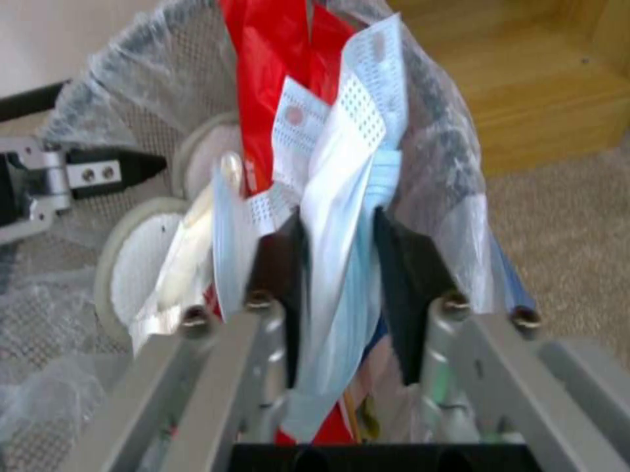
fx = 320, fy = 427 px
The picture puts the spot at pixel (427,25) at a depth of 65.0cm.
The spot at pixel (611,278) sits 43.2cm from the camera.
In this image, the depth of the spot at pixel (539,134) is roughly 51.9cm.
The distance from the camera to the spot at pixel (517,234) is 49.0cm.
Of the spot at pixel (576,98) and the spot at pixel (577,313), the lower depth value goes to the spot at pixel (577,313).
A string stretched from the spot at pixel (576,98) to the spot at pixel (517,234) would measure 18.7cm.
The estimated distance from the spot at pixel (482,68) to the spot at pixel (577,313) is 33.6cm.
